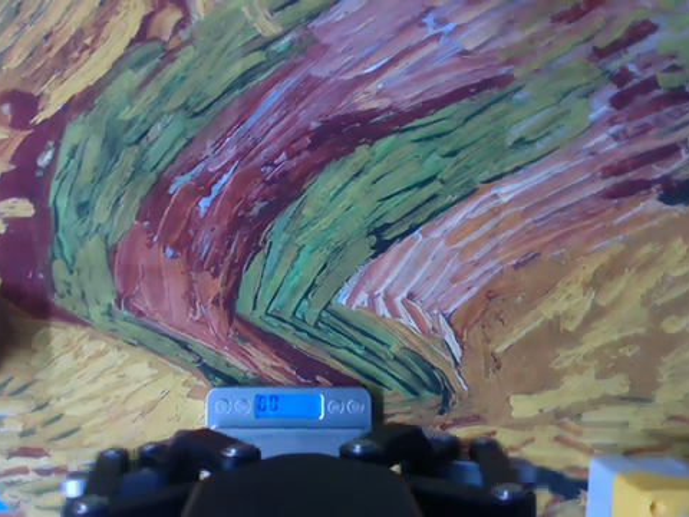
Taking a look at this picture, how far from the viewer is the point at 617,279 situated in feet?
1.432

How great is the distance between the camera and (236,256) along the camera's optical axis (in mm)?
423

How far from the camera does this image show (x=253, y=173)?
1.388ft

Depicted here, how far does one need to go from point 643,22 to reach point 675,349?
0.708 ft

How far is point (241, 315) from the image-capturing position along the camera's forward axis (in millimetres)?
423

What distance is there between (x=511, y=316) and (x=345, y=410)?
0.125 meters

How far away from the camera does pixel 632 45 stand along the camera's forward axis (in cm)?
43.7

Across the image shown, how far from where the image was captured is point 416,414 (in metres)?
0.430

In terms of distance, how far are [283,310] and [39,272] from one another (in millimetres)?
161

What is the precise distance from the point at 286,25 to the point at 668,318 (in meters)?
0.315

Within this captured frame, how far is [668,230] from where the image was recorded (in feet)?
1.437

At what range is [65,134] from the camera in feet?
1.361

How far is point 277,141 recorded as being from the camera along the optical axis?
0.424m

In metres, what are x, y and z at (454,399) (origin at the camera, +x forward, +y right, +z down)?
(0.431, 0.072, 0.093)

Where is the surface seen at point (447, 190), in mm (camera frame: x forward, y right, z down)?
(429, 67, -45)

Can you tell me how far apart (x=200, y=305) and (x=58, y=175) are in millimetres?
125

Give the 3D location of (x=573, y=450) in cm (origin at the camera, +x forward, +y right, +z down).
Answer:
(43.5, 14.9, 12.5)

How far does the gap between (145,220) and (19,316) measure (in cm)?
10.3
